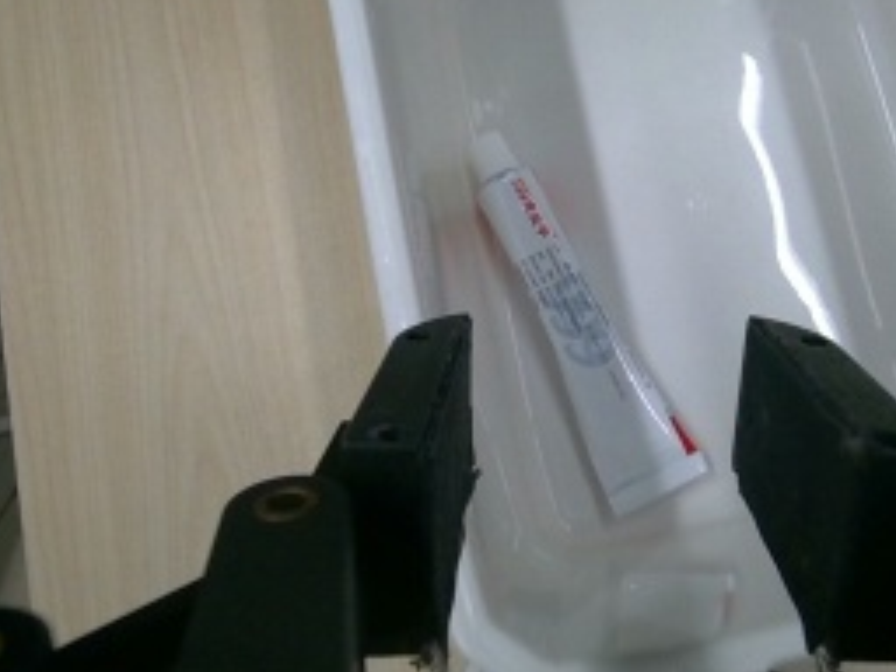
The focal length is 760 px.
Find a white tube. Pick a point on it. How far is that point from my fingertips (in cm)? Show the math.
Where the fingertips would meet: at (590, 376), depth ≈ 11.2 cm
White tube: at (649, 460), depth ≈ 25.5 cm
Forward = object depth − fingertip depth = 25.5 − 11.2 = 14.3 cm
Right of the fingertips ≈ 3.1 cm
Down from the fingertips ≈ 3.9 cm
Distance = √(forward² + right² + down²) = √(14.3² + 3.1² + 3.9²) = 15.1 cm
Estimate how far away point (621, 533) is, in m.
0.257
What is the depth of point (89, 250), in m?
0.283
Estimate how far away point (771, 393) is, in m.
0.090
